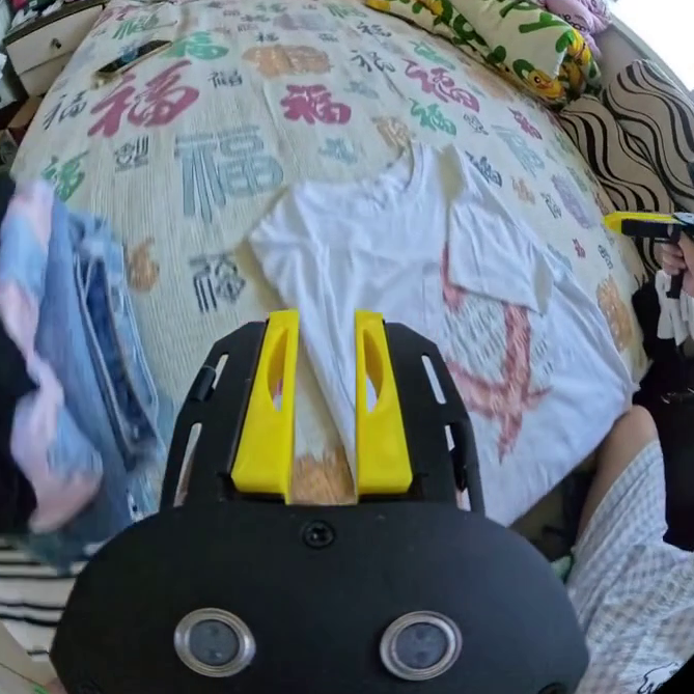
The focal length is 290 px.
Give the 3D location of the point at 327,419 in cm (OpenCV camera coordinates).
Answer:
(-1.7, 6.6, 25.9)

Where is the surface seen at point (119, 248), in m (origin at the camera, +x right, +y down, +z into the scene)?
(-0.214, -0.086, 0.211)

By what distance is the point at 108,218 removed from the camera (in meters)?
0.225

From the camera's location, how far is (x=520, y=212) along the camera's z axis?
1.285 ft

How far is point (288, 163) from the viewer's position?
0.968 feet

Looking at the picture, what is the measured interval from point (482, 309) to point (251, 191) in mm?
298

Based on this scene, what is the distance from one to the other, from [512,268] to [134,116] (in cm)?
57.3

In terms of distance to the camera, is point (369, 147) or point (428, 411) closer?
point (428, 411)

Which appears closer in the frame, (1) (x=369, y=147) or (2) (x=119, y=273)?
(2) (x=119, y=273)

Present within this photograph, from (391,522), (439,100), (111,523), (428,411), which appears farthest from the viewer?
(439,100)

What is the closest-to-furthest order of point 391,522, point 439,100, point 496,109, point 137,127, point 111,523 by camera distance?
point 391,522
point 111,523
point 137,127
point 439,100
point 496,109

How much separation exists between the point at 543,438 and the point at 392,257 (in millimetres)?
296

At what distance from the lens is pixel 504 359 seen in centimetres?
31.9

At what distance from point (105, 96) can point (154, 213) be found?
1.005 feet

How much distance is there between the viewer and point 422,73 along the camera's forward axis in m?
0.429

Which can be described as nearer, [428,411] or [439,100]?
[428,411]

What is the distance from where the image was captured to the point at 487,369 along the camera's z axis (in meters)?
0.309

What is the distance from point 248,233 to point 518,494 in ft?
1.404

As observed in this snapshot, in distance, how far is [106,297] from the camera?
16.8 centimetres

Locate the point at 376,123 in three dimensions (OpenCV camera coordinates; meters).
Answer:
(0.049, -0.326, 0.349)

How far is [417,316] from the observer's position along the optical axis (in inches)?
11.70

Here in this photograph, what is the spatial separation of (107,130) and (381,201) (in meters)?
0.398

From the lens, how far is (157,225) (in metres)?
0.239
